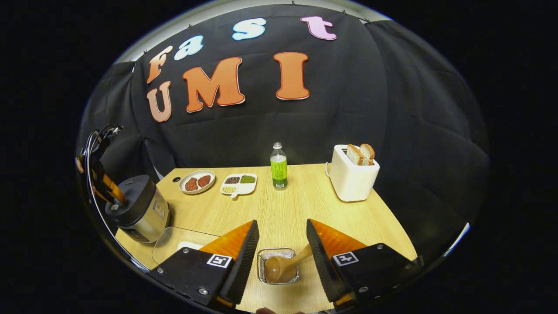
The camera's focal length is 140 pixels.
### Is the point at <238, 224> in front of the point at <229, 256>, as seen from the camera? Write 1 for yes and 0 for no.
0

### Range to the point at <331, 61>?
~0.506 m

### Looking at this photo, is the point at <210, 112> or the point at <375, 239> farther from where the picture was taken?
the point at <210, 112>

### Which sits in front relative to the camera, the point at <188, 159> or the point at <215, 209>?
the point at <215, 209>

